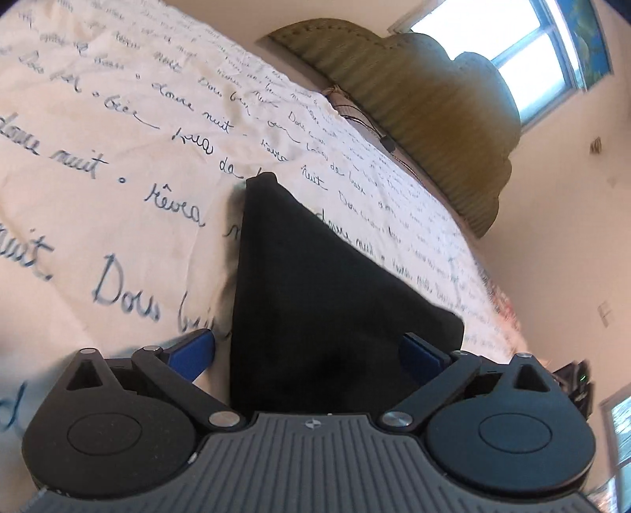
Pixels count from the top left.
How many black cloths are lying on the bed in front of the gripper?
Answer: There is one black cloth in front of the gripper.
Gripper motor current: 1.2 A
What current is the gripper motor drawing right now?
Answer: 1.2 A
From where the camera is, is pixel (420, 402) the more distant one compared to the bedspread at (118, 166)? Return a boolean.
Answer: false
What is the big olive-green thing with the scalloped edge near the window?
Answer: It's a padded headboard for the bed.
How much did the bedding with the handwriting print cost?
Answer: I can't tell its price from the photo.
